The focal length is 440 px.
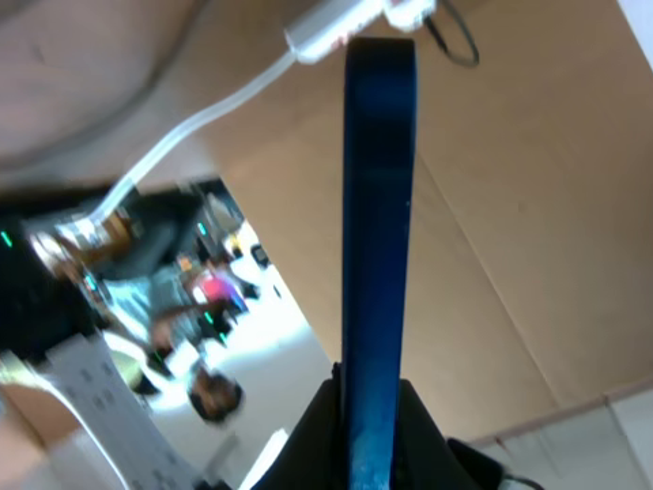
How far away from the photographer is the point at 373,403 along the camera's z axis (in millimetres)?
70

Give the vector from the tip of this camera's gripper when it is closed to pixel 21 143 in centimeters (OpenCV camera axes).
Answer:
(-26.1, -11.8, 29.6)

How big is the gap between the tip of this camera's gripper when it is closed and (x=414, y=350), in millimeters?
897

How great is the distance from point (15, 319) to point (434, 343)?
72.7 centimetres

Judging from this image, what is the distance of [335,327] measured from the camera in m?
1.007

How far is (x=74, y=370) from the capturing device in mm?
451

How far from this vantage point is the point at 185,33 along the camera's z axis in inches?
14.13

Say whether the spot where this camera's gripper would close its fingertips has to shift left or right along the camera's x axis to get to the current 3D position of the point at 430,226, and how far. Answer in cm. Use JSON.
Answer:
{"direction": "right", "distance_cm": 20.4}

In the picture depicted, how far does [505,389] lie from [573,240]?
1.123 feet

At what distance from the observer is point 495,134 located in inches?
31.64

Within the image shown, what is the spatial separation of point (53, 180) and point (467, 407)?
85.1 centimetres

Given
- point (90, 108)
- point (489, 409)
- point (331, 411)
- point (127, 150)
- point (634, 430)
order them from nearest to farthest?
point (331, 411) → point (90, 108) → point (127, 150) → point (489, 409) → point (634, 430)

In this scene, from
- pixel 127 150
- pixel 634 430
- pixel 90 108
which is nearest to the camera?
pixel 90 108

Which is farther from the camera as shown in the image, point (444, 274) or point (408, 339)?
point (408, 339)

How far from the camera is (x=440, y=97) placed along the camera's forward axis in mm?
827

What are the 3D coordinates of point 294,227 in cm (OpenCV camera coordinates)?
(-6.8, -3.7, 98.9)

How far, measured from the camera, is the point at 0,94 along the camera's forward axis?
0.312 m

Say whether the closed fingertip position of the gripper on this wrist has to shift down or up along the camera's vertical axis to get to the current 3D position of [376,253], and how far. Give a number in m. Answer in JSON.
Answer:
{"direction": "up", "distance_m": 0.033}

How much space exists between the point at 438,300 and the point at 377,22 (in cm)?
54.7

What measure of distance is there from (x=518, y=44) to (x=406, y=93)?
2.800ft

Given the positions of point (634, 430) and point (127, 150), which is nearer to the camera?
point (127, 150)

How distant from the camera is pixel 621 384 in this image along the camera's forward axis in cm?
81.6

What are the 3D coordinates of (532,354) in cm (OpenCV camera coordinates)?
(42.0, 22.3, 86.1)

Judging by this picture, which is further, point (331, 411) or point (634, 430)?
point (634, 430)

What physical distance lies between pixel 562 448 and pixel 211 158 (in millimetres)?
2575

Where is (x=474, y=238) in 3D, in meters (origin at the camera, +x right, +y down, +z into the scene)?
(0.294, -0.012, 0.856)

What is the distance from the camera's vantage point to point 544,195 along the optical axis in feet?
2.612
